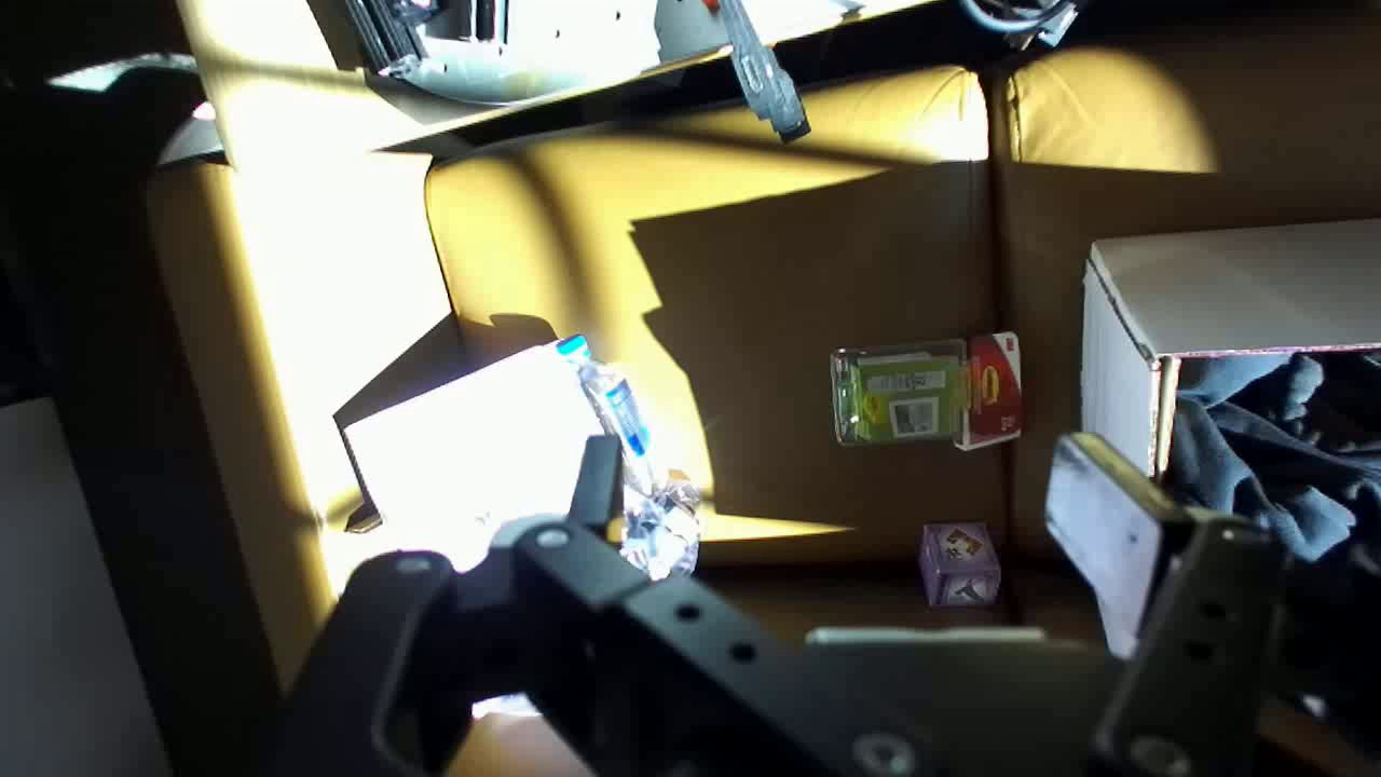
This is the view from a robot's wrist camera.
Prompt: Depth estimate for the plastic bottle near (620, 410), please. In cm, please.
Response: 80.6cm

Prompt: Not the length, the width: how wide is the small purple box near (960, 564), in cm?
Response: 7.8cm

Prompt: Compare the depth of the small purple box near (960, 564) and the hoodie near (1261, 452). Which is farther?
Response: the small purple box

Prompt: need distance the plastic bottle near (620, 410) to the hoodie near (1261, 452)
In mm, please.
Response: 531mm

